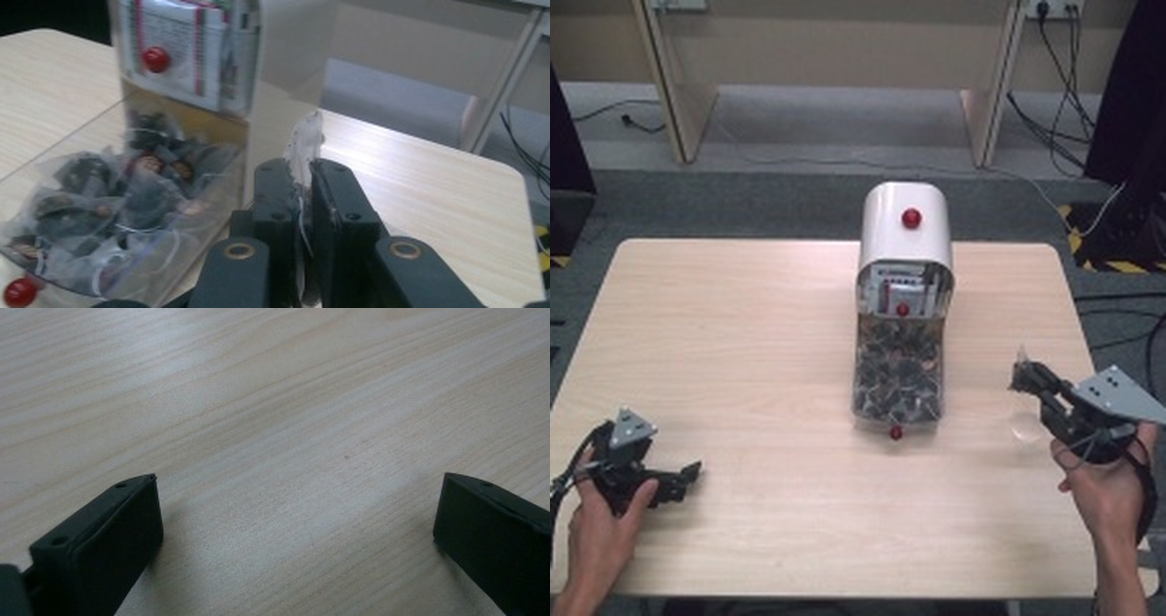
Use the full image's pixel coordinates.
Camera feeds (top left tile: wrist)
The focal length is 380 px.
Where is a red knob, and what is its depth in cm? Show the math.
Position in the image: (21, 292)
Edges: (12, 282), (32, 302)
Apparent size = √((32 − 12)² + (302 − 282)²) = 28 px
Real size ≈ 1.6 cm
Distance = focal length × real size / apparent size = 380 × 1.6 / 28 = 21.7 cm
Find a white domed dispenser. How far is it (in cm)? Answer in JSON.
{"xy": [279, 7], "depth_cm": 23.4}
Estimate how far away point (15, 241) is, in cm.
23.4
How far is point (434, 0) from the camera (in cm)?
133.7
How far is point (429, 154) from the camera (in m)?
0.455
